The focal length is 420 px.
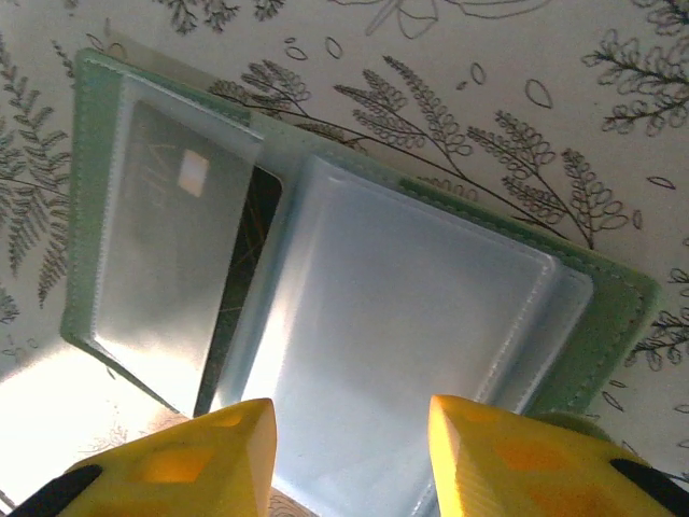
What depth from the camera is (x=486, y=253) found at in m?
0.094

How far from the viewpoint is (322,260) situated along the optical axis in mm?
110

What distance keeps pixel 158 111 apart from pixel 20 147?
0.073 meters

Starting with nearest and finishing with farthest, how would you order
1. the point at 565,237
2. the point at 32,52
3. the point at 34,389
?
the point at 565,237 → the point at 32,52 → the point at 34,389

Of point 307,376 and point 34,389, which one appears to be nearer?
point 307,376

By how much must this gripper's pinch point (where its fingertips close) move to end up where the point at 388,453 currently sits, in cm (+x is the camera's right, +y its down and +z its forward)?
(1.0, 1.9, 2.2)

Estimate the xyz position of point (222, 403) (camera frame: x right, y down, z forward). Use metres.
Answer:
(-0.041, 0.047, 0.137)

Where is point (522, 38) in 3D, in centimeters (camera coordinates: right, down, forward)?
(3.6, -4.5, 8.5)

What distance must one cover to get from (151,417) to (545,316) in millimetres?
146

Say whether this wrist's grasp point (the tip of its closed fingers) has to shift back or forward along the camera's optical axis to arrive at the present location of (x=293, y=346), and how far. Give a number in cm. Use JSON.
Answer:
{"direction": "forward", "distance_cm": 2.6}

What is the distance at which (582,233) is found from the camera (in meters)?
0.089

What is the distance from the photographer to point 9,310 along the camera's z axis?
7.18 inches

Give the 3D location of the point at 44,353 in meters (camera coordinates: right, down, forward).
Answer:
(-0.131, 0.041, 0.180)

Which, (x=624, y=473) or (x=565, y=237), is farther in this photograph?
(x=565, y=237)

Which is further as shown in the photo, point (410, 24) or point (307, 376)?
point (307, 376)

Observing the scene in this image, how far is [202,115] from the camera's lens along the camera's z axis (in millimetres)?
116

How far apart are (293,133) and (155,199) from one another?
52 mm

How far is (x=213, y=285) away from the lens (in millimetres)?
126

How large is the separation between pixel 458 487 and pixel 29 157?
6.92 inches

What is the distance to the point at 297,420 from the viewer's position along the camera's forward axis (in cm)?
12.5

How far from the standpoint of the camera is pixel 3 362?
0.195 meters

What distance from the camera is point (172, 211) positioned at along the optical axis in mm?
127

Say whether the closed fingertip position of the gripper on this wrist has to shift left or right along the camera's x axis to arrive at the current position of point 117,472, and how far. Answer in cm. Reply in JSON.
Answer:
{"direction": "left", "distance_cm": 3.6}

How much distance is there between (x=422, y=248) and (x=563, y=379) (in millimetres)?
44

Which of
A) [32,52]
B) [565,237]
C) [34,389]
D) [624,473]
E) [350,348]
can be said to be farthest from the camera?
[34,389]

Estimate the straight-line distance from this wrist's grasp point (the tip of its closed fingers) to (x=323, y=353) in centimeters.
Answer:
2.5
